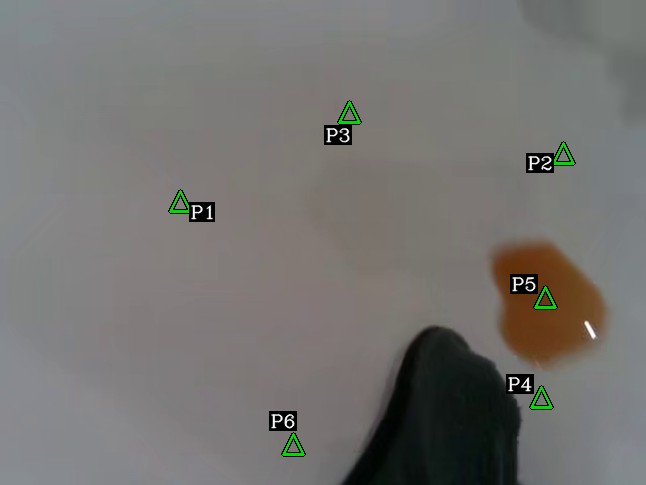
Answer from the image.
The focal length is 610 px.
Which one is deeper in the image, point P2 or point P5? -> point P2
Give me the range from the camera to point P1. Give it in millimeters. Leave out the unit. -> 296
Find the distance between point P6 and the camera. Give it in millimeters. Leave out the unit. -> 230
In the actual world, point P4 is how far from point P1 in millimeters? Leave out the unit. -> 181
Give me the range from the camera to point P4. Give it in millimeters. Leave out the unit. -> 240
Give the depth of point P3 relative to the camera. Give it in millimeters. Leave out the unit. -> 328
